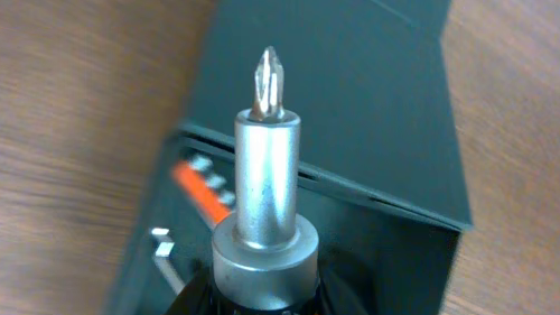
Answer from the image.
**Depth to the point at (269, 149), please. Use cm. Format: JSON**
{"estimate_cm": 6.7}

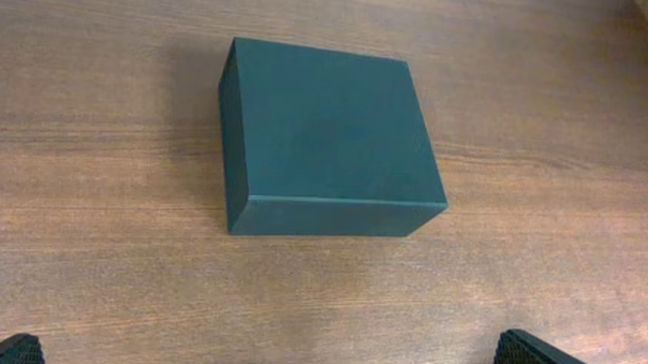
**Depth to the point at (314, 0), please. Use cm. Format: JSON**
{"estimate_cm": 67.7}

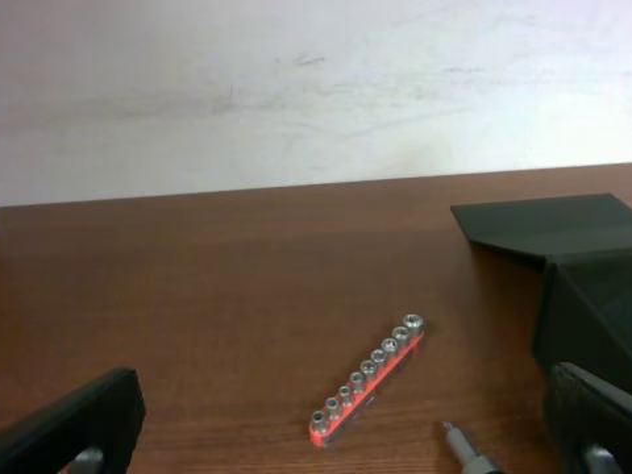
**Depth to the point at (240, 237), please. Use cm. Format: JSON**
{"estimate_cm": 52.3}

